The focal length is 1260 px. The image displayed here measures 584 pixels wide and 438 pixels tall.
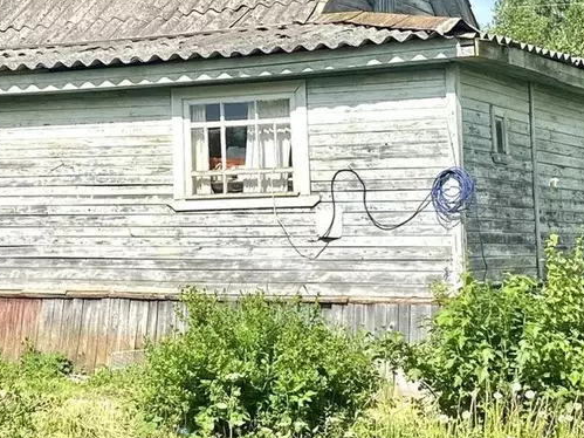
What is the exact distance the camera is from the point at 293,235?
13139 mm

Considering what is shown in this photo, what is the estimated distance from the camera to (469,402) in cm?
1000

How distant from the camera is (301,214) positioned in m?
13.1

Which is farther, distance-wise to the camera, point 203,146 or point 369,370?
point 203,146

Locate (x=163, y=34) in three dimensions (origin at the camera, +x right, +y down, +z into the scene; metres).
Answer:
(-1.53, -2.20, 14.86)

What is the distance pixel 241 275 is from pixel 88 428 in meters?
3.63

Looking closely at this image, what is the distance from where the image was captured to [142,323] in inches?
543

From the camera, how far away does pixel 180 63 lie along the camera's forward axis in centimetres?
1306

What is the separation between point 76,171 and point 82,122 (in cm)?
56

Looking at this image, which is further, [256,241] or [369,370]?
[256,241]

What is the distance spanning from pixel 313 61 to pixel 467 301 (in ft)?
11.6

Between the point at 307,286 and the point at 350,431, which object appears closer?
the point at 350,431

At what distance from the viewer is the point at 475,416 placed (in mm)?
8328

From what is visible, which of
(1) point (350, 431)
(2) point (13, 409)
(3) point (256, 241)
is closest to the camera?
(2) point (13, 409)

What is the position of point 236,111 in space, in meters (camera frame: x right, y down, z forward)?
(-0.59, -1.14, 13.36)

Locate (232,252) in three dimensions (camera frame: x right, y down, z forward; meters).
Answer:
(-0.64, 0.35, 13.42)

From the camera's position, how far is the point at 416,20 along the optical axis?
497 inches

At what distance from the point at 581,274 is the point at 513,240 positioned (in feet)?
9.18

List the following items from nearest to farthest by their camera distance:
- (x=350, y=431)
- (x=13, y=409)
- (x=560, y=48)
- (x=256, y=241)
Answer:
1. (x=13, y=409)
2. (x=350, y=431)
3. (x=256, y=241)
4. (x=560, y=48)

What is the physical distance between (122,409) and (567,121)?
284 inches

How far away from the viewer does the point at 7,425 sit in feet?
23.9

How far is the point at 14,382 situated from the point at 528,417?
3638mm

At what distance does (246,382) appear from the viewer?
9.71 m
